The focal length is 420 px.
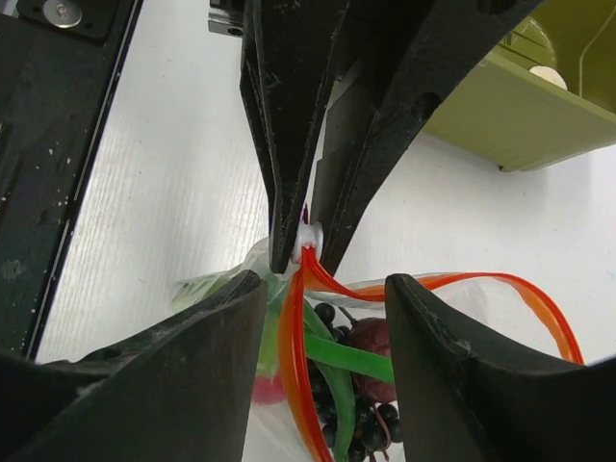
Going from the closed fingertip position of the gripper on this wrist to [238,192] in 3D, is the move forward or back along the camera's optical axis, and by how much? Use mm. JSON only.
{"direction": "forward", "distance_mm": 245}

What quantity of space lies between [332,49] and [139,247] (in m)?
0.305

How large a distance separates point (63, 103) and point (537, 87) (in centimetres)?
39.5

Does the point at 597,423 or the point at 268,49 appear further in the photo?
the point at 268,49

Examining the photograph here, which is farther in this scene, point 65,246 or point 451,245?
point 451,245

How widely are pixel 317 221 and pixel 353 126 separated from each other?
1.54 inches

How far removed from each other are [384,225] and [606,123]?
0.715 feet

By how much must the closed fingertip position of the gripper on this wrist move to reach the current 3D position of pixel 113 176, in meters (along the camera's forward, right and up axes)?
(0.216, -0.173, 0.064)

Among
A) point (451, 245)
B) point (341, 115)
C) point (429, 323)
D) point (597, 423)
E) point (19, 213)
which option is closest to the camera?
point (597, 423)

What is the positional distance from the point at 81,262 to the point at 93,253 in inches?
0.44

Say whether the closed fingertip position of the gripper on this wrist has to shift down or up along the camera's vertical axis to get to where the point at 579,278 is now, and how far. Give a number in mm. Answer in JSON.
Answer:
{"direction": "down", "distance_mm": 43}

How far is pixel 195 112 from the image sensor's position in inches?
15.74

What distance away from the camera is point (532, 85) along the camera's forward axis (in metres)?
0.319

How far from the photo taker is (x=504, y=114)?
375mm

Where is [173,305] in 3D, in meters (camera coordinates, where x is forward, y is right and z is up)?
(0.354, -0.112, -0.062)

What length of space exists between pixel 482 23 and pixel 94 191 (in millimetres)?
345

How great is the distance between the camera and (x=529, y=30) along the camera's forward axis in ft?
1.766

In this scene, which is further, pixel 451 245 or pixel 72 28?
pixel 451 245

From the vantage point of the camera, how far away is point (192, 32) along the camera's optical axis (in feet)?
1.368

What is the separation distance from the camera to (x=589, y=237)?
52.7 cm

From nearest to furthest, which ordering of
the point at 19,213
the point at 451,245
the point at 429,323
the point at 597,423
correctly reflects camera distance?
the point at 597,423 → the point at 429,323 → the point at 19,213 → the point at 451,245

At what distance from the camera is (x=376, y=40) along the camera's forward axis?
0.389ft

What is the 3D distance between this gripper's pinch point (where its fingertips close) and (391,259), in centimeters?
29.0

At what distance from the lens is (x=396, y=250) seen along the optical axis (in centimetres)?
43.2

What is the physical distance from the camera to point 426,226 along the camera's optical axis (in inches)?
17.72

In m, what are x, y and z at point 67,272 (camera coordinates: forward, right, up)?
(0.339, -0.190, -0.033)

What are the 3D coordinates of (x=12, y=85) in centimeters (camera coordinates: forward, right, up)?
(35.6, -24.6, 12.2)
